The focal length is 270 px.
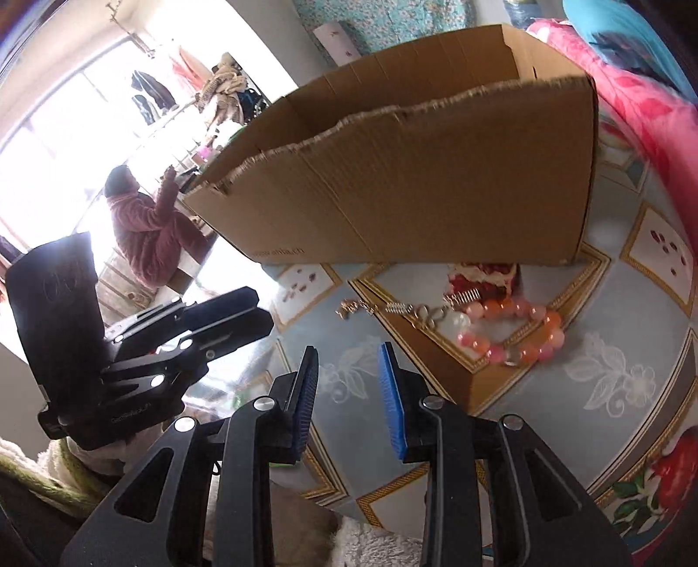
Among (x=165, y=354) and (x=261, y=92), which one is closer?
(x=165, y=354)

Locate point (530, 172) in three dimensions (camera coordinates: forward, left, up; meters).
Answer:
(0.088, -0.080, 0.050)

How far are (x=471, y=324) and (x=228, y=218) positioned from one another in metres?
0.21

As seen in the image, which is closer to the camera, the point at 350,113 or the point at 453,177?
the point at 453,177

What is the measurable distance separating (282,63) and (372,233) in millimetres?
1878

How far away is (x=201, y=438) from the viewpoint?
66 millimetres

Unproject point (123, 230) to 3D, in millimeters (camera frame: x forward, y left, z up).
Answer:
(1064, 1209, 313)

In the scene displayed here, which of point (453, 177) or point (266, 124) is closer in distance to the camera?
point (453, 177)

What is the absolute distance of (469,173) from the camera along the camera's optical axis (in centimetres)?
10.4

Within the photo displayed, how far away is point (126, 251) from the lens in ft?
3.70

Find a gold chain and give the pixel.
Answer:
(395,311)

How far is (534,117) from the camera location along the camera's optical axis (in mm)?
66

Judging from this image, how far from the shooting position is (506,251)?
0.14 metres

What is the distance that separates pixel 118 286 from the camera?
1740mm

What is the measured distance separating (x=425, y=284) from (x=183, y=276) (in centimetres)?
162.4

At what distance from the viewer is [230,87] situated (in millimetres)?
1485

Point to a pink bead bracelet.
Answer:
(515, 333)

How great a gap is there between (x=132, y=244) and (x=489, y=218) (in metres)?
1.61

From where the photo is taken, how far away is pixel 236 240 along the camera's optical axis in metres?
0.26
